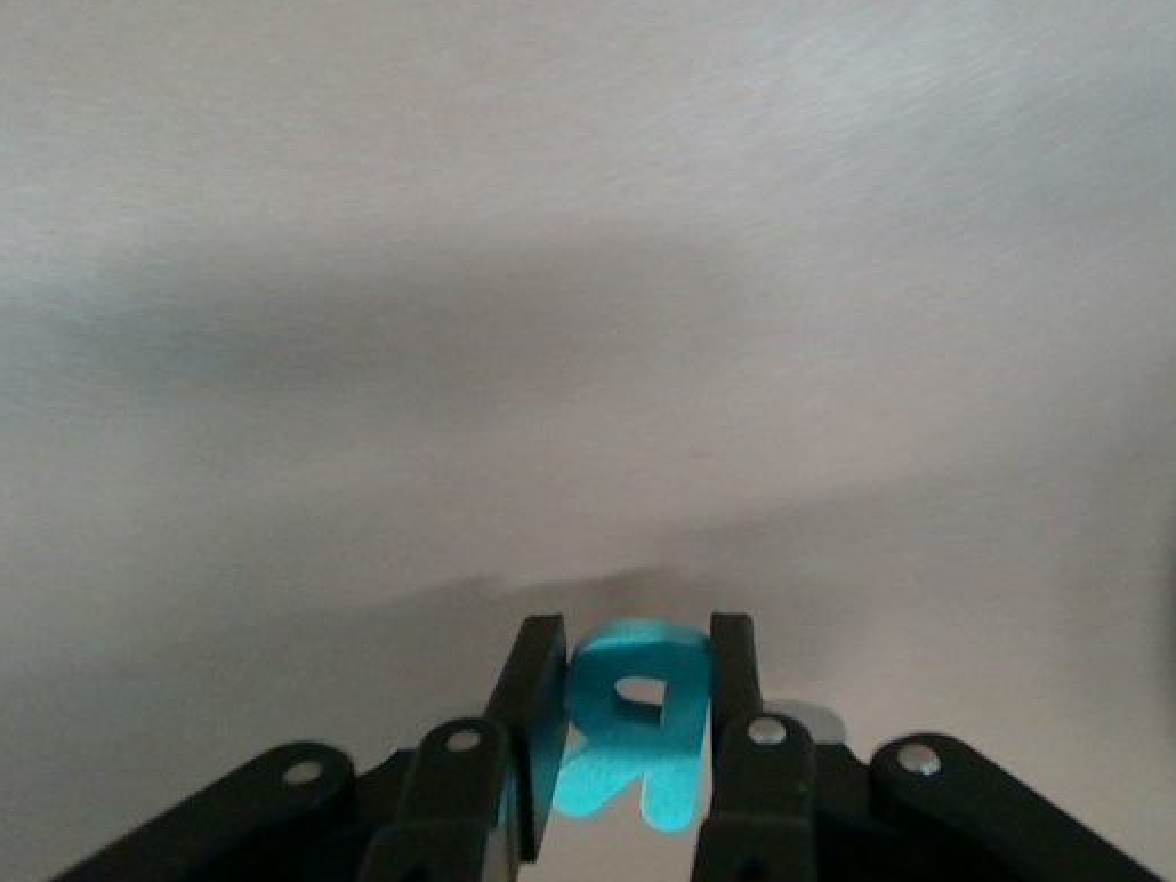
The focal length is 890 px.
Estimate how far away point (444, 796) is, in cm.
10.3
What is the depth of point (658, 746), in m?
0.15
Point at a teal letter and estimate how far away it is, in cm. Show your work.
Location: (631, 739)
Opposite edges: (625, 786), (646, 620)
Span in pixels = √((646 - 625)² + (786 - 620)²) = 167 px
True span ≈ 2.9 cm
Distance = focal length · true span / span in pixels = 890 · 2.9 / 167 = 15.5 cm
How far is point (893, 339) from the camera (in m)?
0.19
